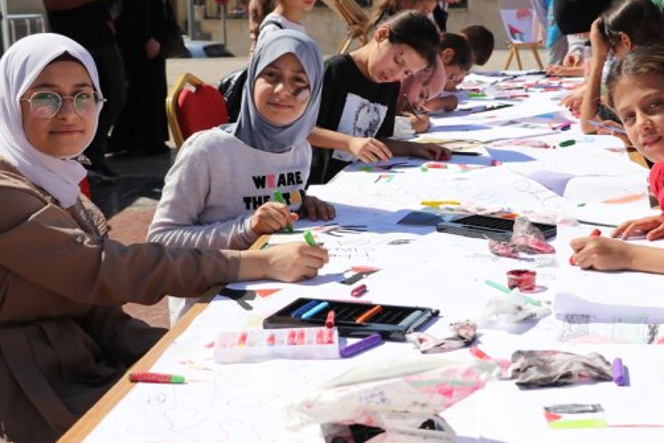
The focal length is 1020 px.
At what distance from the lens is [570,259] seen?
218 cm

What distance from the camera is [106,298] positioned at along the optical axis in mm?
2113

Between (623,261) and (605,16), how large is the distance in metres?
1.83

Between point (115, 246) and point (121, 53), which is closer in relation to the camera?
point (115, 246)

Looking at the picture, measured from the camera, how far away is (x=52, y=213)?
2.08 metres

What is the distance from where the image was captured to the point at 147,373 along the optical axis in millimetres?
1633

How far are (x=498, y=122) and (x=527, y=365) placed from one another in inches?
127

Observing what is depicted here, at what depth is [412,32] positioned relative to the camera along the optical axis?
3.77 metres

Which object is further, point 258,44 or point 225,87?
point 225,87

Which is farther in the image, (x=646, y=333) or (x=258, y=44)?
(x=258, y=44)

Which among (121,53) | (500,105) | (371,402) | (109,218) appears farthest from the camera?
(121,53)

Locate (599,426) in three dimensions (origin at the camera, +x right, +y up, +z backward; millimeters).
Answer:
(367, -281, -1393)

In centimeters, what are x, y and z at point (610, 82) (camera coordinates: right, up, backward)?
(70, 35, -252)

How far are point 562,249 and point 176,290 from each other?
89 centimetres

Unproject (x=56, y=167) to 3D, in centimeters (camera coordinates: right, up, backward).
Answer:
(-60, 12, -225)

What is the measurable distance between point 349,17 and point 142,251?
4770mm

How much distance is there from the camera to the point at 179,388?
1586mm

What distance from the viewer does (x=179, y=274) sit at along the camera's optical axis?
214cm

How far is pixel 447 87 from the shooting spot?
227 inches

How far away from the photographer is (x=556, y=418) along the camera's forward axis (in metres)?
1.43

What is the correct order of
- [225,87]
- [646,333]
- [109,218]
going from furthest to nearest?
[109,218]
[225,87]
[646,333]

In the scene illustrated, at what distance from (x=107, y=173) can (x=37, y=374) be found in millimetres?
5651

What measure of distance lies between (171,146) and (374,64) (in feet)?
18.3
